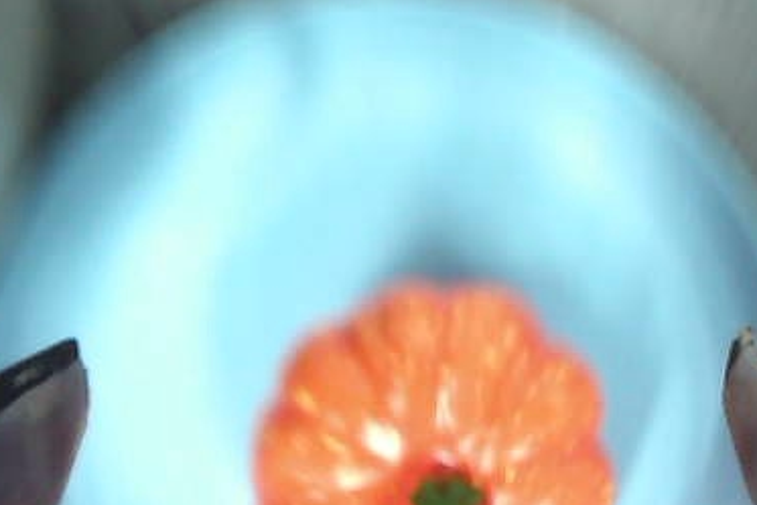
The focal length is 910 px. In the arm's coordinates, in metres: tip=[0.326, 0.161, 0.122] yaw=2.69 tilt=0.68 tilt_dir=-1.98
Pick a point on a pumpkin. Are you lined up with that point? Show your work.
Pumpkin: at (435, 483)
Where the gripper would land if lowered vertically: (415, 395)
Error right in the image ≈ 0.004 m
Error up in the image ≈ -0.017 m
Image right, in the arm's axes = (cos(yaw), sin(yaw)) = (cos(2.69), sin(2.69)) = (-0.900, 0.436)
Image up, in the arm's axes = (-sin(yaw), cos(yaw)) = (-0.436, -0.900)
Move = error right · image right + error up · image up = 0.004 · (-0.900, 0.436) + (-0.017) · (-0.436, -0.900) = (0.004, 0.017) m
New position = tip + move = (0.326, 0.161) + (0.004, 0.017) = (0.330, 0.178) m
Distance to move = √(0.004² + 0.017²) = 0.017 m
Lined up (within 0.02 m)? 0.017 < 0.02, so yes
